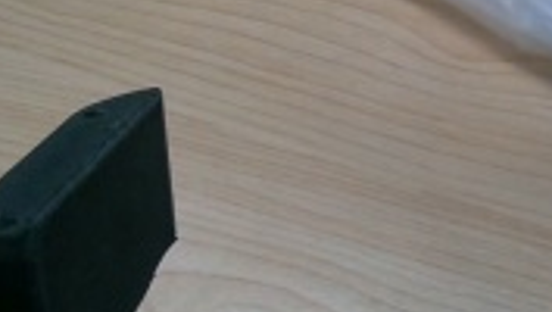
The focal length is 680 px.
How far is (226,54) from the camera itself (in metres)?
0.208

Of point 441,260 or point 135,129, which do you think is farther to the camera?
point 441,260

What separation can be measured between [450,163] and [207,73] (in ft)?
0.258

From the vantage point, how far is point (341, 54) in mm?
199

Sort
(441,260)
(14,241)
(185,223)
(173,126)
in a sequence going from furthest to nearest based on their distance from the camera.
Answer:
(173,126) > (185,223) > (441,260) > (14,241)

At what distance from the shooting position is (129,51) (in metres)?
0.217

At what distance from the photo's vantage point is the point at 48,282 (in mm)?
70

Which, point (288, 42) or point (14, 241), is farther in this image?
point (288, 42)

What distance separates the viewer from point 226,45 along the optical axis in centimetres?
21.1

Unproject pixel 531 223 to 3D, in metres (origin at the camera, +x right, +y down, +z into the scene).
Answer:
(0.058, 0.015, 0.150)

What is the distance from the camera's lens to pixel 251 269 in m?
0.157

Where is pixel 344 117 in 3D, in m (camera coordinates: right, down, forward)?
(0.019, -0.011, 0.182)

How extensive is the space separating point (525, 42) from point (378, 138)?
53 millimetres

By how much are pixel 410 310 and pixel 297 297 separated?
24mm

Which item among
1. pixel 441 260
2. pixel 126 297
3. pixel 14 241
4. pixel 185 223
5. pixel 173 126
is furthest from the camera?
pixel 173 126

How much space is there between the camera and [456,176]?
6.40 inches

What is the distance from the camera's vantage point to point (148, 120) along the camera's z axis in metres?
0.093

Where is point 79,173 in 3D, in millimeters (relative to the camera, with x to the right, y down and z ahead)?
(-21, 2, 77)

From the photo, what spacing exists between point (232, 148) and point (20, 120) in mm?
66

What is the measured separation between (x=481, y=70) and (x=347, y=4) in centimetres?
5.2

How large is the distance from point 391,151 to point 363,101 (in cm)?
2.0

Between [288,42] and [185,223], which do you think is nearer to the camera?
[185,223]

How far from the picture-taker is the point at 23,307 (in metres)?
0.069
